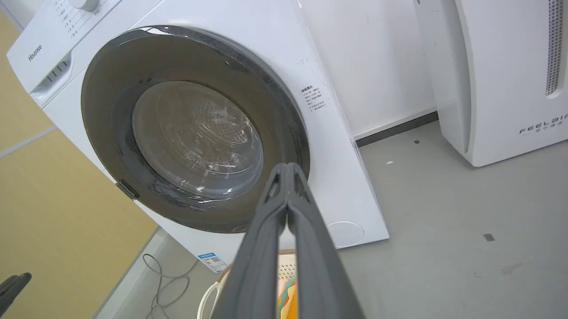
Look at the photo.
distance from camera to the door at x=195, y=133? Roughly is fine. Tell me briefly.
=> The camera depth at the door at x=195, y=133 is 52 cm.
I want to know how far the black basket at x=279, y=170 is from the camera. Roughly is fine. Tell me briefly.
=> I can't find the black basket in this picture.
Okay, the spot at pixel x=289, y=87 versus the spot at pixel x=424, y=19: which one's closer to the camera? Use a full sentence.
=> Of the spot at pixel x=424, y=19 and the spot at pixel x=289, y=87, the one nearer the lens is the spot at pixel x=289, y=87.
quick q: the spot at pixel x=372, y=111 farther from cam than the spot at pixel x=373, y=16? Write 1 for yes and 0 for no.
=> 1
